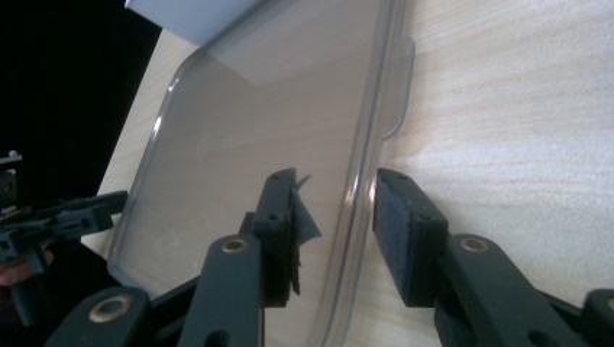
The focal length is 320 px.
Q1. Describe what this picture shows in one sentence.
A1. A black gripper has its two fingers on either side of the edge of a clear plastic lid or tray on a light wood-grain surface, with another dark mechanical device at the left.

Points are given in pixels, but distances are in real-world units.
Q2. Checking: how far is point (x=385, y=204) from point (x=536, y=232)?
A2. 49 mm.

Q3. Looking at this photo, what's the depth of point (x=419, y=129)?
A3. 118 mm.

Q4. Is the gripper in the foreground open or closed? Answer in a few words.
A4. Partly open, around an edge

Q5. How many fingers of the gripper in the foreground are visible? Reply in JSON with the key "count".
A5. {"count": 2}

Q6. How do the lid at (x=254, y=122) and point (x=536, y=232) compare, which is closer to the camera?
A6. Point (x=536, y=232).

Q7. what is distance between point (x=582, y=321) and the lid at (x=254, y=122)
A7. 193 mm.

